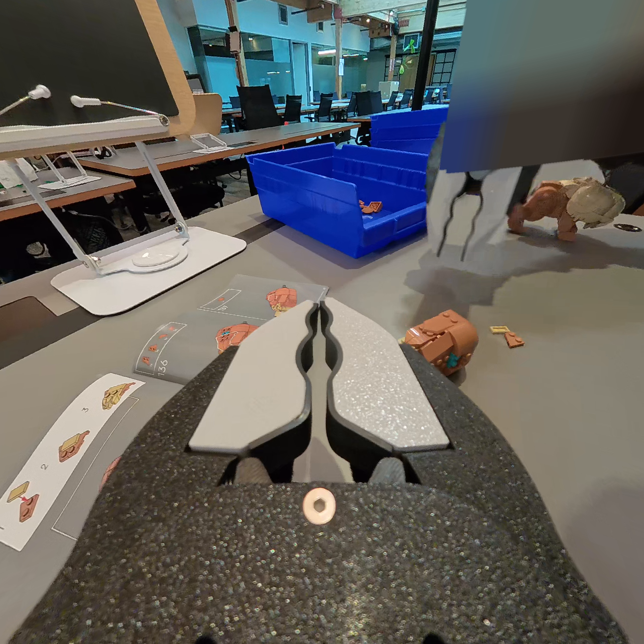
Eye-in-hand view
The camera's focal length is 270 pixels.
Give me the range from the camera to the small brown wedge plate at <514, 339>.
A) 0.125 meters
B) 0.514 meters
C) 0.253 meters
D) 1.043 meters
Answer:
C
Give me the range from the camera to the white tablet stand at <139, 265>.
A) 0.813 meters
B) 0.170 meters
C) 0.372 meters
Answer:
C
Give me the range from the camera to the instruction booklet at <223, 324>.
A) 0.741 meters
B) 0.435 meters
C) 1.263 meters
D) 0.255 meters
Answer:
D
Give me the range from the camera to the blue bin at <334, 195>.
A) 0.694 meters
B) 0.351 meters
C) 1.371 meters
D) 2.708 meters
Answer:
B
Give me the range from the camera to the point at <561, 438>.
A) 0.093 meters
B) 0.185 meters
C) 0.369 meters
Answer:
B
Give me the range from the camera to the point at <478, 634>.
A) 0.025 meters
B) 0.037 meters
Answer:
B
